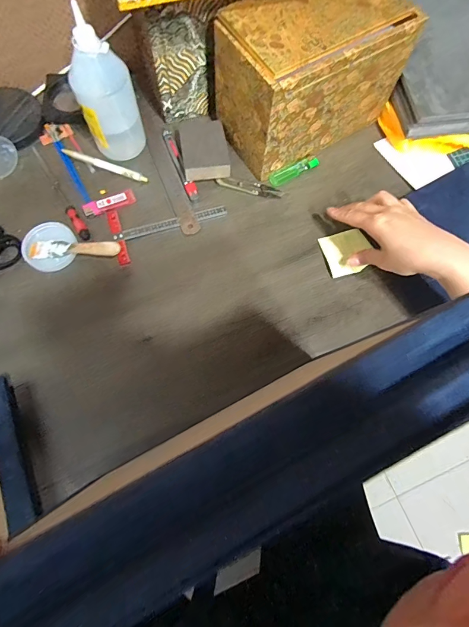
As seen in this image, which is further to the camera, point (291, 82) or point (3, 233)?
point (3, 233)

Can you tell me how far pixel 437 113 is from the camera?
0.496 meters

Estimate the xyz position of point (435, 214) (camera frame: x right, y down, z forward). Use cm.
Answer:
(29.8, -14.7, 52.2)

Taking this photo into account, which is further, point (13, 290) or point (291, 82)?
point (13, 290)

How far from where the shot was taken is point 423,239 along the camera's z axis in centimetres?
39.4

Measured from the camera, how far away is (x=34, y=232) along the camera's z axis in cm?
48.6

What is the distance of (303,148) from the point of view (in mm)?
533

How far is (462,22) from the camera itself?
21.43 inches

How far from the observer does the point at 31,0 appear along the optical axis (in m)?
0.485

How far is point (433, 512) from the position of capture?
1075mm

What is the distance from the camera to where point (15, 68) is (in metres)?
0.547

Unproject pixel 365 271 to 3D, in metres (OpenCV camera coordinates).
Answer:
(0.186, -0.061, 0.503)

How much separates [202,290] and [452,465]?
3.513 ft

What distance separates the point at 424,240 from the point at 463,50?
1.239 ft

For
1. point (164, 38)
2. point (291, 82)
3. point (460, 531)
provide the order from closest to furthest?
point (291, 82) < point (164, 38) < point (460, 531)

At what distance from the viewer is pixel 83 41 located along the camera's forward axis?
1.314ft

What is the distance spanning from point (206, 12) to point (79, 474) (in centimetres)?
59.4

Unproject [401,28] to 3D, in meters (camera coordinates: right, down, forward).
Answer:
(0.209, -0.356, 0.433)

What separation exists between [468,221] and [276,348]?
339mm

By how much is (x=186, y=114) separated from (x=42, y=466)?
548mm

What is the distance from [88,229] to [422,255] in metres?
0.434

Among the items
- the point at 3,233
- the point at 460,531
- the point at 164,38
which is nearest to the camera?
the point at 164,38
